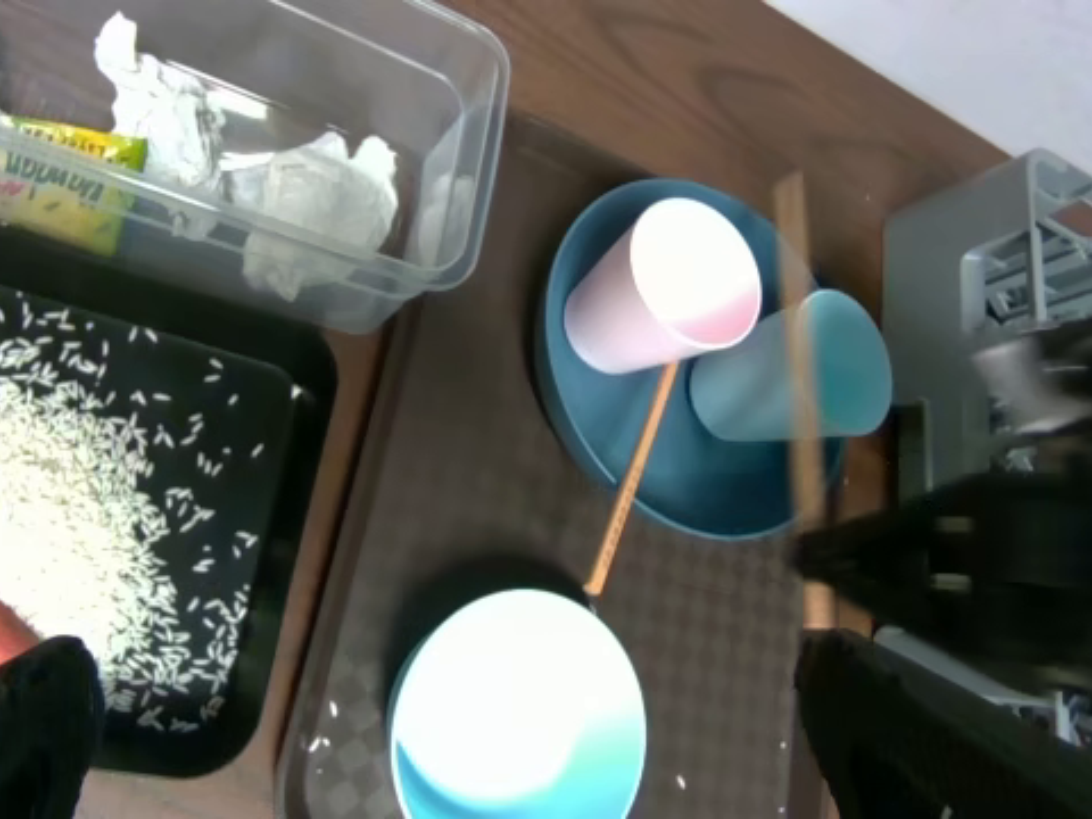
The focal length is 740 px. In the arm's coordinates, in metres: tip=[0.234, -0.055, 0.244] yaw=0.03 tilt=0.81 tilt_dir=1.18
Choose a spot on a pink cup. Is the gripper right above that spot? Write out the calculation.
Pink cup: at (663, 305)
Going straight down, the gripper lands at: (213, 626)
Gap right in the picture ≈ 0.185 m
Gap up in the picture ≈ 0.149 m
Picture right, in the arm's axes = (cos(yaw), sin(yaw)) = (cos(0.03), sin(0.03)) = (1.000, 0.030)
Picture up, in the arm's axes = (-sin(yaw), cos(yaw)) = (-0.030, 1.000)
Move = gap right × picture right + gap up × picture up = 0.185 × (1.000, 0.030) + 0.149 × (-0.030, 1.000) = (0.181, 0.155) m
Target = tip + move = (0.234, -0.055) + (0.181, 0.155) = (0.415, 0.100) m
Distance to move = √(0.181² + 0.155²) = 0.238 m
Lined up (within 0.02 m)? 0.238 ≥ 0.02, so no
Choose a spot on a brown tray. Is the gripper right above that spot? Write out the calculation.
Brown tray: at (476, 513)
Going straight down, the gripper lands at: (213, 626)
Gap right in the picture ≈ 0.125 m
Gap up in the picture ≈ 0.056 m
Picture right, in the arm's axes = (cos(yaw), sin(yaw)) = (cos(0.03), sin(0.03)) = (1.000, 0.030)
Picture up, in the arm's axes = (-sin(yaw), cos(yaw)) = (-0.030, 1.000)
Move = gap right × picture right + gap up × picture up = 0.125 × (1.000, 0.030) + 0.056 × (-0.030, 1.000) = (0.123, 0.060) m
Target = tip + move = (0.234, -0.055) + (0.123, 0.060) = (0.357, 0.005) m
Distance to move = √(0.123² + 0.060²) = 0.137 m
Lined up (within 0.02 m)? 0.137 ≥ 0.02, so no
